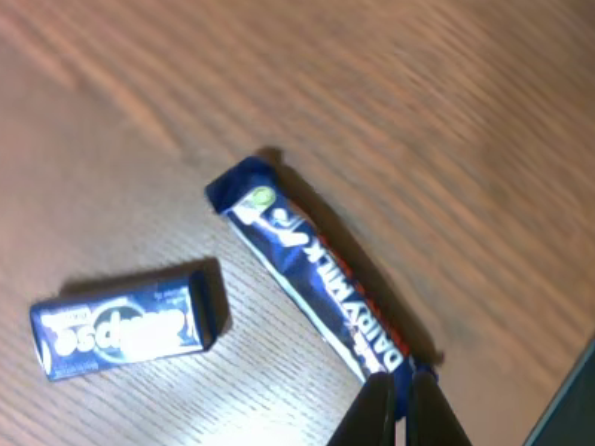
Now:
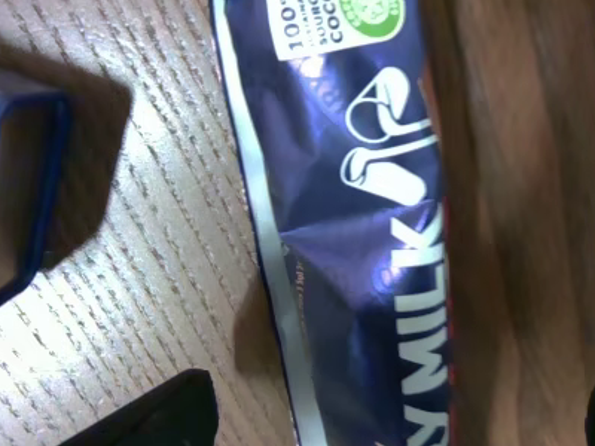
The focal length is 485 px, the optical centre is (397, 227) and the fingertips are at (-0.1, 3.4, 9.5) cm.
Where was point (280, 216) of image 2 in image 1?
[278, 271]
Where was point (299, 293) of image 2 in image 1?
[299, 292]
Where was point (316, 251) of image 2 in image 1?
[294, 274]
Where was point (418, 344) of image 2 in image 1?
[333, 282]
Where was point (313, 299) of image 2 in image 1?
[302, 291]
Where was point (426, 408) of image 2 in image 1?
[351, 302]
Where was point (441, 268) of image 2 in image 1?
[327, 255]
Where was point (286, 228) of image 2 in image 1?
[282, 273]
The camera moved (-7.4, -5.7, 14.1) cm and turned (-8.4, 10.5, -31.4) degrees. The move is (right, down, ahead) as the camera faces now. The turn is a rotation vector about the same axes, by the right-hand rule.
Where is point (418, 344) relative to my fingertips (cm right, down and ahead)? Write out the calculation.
Match in image 1: (333, 282)
Lens distortion: small
With the camera's turn undone = (333, 282) rotated by (8.4, -10.5, 31.4) degrees = (243, 147)
Parallax in y = 147 - 344 = -197 px
Pixels from centre = 147 - 227 = -80 px
Depth = (focal length * move down - pixels from centre * move ahead) / parallax = (485 * (-5.7) - (-80) * 14.1) / (-197) = (-2764.5 - (-1128)) / (-197) = -1636.5 / (-197) = 8.3 cm
Right of the camera = (x - centre x) * depth / focal length = (418 - 397) * 8.3 / 485 = 0.4 cm
Down from the camera = (y - centre y) * depth / focal length = (344 - 227) * 8.3 / 485 = 2.0 cm
From the fingertips = (right, down, depth) - fingertips = (0.4, 2.0, 8.3) - (-0.1, 3.4, 9.5) = (0.5, -1.4, -1.2) cm
Would closing now pinch that exact spot? maybe
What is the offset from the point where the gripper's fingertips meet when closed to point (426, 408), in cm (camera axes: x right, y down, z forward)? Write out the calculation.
Match in image 1: (351, 302)
Lens distortion: small
With the camera's turn undone = (351, 302) rotated by (8.4, -10.5, 31.4) degrees = (249, 175)
Parallax in y = 175 - 408 = -233 px
Pixels from centre = 175 - 227 = -52 px
Depth = (focal length * move down - pixels from centre * move ahead) / parallax = (485 * (-5.7) - (-52) * 14.1) / (-233) = (-2764.5 - (-733.2)) / (-233) = -2031.3 / (-233) = 8.7 cm
Right of the camera = (x - centre x) * depth / focal length = (426 - 397) * 8.7 / 485 = 0.5 cm
Down from the camera = (y - centre y) * depth / focal length = (408 - 227) * 8.7 / 485 = 3.2 cm
From the fingertips = (right, down, depth) - fingertips = (0.5, 3.2, 8.7) - (-0.1, 3.4, 9.5) = (0.6, -0.2, -0.8) cm
Would closing now pinch that exact spot? yes
